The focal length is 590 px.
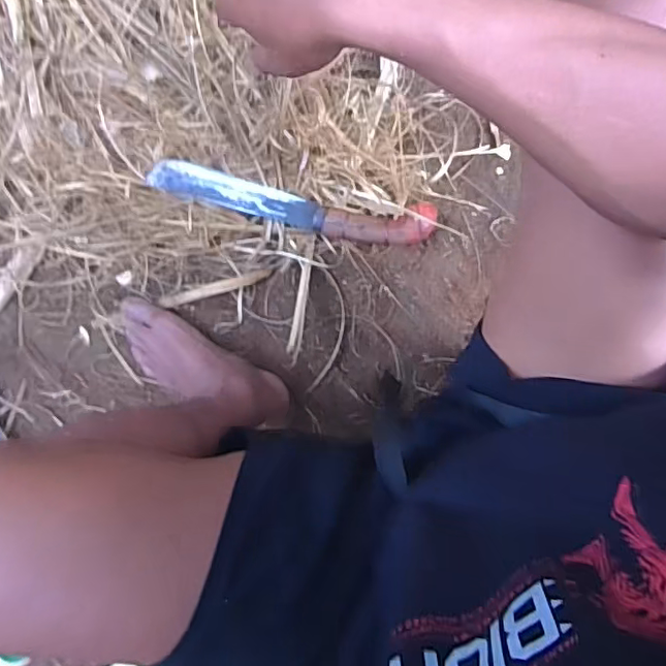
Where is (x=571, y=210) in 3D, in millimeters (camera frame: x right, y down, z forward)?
(144, -76, 352)

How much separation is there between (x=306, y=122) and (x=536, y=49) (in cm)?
40.8

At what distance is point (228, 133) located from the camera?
2.199 ft

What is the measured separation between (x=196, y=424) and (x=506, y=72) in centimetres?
40.7

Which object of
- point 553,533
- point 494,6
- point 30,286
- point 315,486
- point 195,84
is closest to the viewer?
point 494,6

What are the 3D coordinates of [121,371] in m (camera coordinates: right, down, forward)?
(-0.286, 0.048, 0.789)

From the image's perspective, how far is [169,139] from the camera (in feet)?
2.280

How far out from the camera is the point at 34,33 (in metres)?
0.666

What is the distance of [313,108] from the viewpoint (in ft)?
2.100

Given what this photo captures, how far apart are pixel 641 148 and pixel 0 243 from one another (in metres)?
0.749

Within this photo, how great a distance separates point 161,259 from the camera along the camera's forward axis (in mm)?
717

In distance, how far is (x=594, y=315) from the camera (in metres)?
0.391

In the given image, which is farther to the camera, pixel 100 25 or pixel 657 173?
pixel 100 25

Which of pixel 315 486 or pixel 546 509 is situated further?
pixel 315 486

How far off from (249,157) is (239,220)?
0.255 ft

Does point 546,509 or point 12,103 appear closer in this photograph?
point 546,509

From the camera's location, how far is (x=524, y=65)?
0.853ft

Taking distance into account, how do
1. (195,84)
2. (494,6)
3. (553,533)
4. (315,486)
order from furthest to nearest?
(195,84)
(315,486)
(553,533)
(494,6)

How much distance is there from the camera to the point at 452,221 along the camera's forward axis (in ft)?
2.340

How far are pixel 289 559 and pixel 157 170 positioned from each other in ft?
1.612

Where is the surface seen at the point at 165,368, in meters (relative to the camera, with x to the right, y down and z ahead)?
(-0.210, 0.041, 0.734)

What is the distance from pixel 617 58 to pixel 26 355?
77.9 centimetres

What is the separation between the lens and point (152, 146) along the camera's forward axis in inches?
28.02
